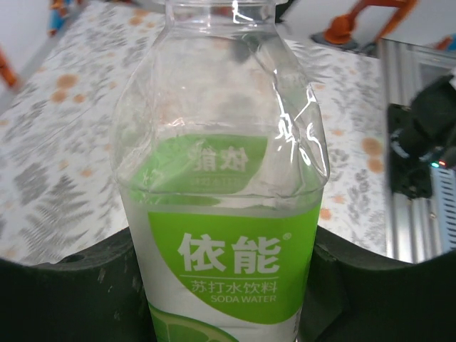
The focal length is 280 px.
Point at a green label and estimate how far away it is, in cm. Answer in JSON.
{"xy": [244, 265], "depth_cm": 7.0}
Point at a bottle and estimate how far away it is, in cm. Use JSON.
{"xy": [219, 227], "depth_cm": 6.8}
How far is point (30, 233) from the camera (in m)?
0.413
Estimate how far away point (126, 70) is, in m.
0.575
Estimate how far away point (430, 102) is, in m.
0.412
